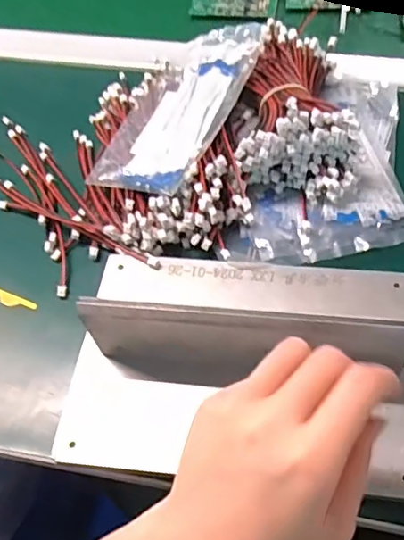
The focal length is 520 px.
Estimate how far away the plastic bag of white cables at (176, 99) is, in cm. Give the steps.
Opposite edges: (250, 22), (129, 189)
Real size ≈ 15.4 cm
Size in pixels = √((250 − 129)² + (189 − 22)²) = 206 px
Depth = focal length × real size ÷ size in pixels = 520 × 15.4 ÷ 206 = 38.9 cm
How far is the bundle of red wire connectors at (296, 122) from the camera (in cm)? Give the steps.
Opposite edges: (279, 20), (279, 192)
Real size ≈ 12.6 cm
Size in pixels = 192 − 20 = 172 px
Depth = focal length × real size ÷ size in pixels = 520 × 12.6 ÷ 172 = 38.1 cm
